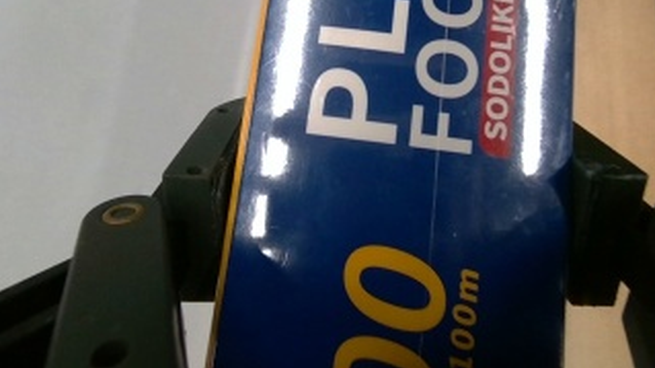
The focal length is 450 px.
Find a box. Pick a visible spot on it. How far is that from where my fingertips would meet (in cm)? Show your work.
Where the fingertips would meet: pixel (374, 131), depth ≈ 11.2 cm
Box: pixel (393, 255), depth ≈ 7.1 cm
Forward = object depth − fingertip depth = 7.1 − 11.2 = -4.1 cm
Right of the fingertips ≈ -0.1 cm
Down from the fingertips ≈ 1.9 cm
Straight-line distance = √(forward² + right² + down²) = √((-4.1)² + (-0.1)² + 1.9²) = 4.5 cm
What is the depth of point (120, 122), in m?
0.18
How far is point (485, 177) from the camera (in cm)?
7.1
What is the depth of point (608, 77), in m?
0.21
